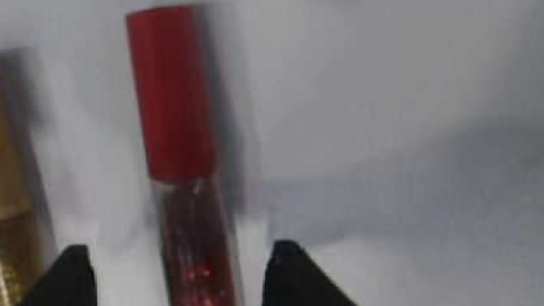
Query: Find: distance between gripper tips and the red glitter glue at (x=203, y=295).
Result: 0.4in
